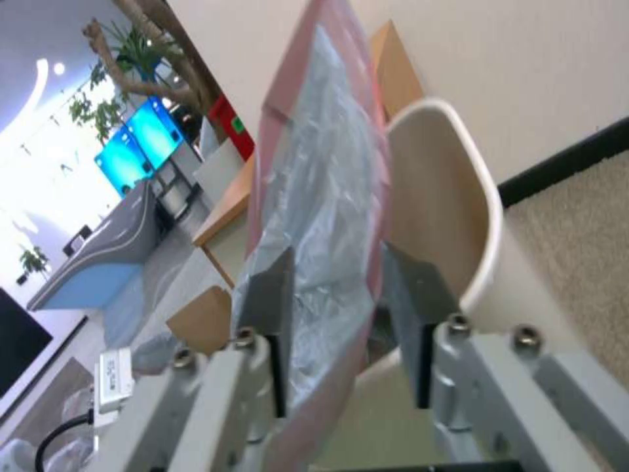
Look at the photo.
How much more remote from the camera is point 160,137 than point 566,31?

Around 534.8 cm

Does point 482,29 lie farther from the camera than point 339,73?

Yes

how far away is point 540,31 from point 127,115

Around 645.2 cm

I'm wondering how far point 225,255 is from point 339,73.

Around 47.9 cm

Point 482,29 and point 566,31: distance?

Around 14.7 cm

